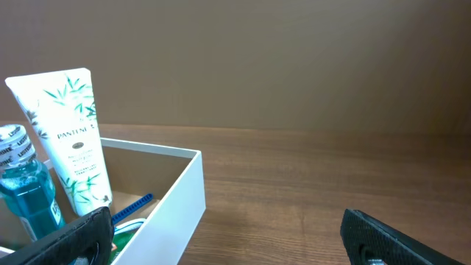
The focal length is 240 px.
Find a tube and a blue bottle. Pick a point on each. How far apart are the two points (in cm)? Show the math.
Tube: pixel (53, 94), depth ≈ 25.9 cm
Blue bottle: pixel (26, 185), depth ≈ 21.3 cm
Difference across the image ≈ 9.0 cm
Depth difference = 25.9 − 21.3 = 4.6 cm
Distance = √(difference across the image² + depth difference²) = √(9.0² + 4.6²) = 10.1 cm
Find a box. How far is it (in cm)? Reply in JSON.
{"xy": [156, 169], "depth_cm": 35.5}
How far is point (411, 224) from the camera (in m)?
0.334
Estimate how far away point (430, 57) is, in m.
0.517
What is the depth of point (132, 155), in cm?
35.8
